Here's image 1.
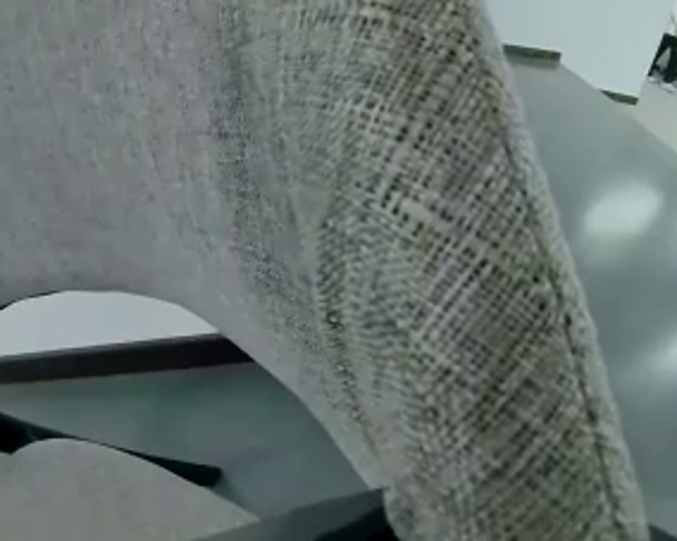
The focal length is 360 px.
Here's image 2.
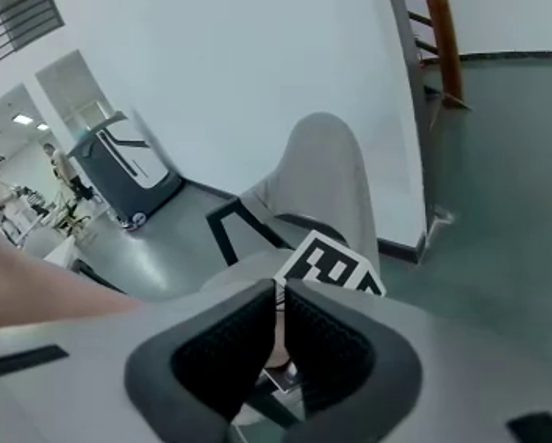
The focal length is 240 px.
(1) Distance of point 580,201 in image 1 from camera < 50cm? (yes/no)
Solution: No.
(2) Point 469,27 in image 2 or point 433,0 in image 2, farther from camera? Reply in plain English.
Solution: That would be point 469,27 in image 2.
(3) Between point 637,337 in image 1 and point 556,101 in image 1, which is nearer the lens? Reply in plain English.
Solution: Point 637,337 in image 1, by the look of it.
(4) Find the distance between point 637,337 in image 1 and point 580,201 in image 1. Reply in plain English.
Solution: approx 61.4cm
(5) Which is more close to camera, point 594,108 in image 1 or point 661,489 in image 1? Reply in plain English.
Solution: Point 661,489 in image 1 is the nearer one.
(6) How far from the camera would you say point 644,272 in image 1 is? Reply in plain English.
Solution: Maybe 82.7cm.
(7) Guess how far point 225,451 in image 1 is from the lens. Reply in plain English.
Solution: I'd estimate 65.6cm.
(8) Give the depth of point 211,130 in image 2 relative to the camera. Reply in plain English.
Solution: I'd say 124.4cm.
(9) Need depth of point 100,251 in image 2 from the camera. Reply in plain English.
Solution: Roughly 229.4cm.
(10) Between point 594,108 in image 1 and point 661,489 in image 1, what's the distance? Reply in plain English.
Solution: Around 218.2cm.
